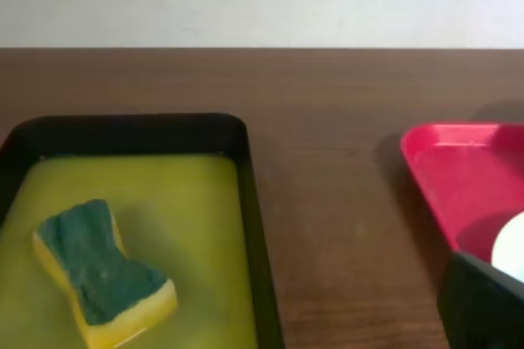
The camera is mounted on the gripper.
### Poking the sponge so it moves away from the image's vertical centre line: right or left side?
right

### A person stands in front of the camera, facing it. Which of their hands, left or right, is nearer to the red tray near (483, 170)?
left

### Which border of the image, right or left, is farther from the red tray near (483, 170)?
left

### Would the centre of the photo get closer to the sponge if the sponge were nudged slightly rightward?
yes

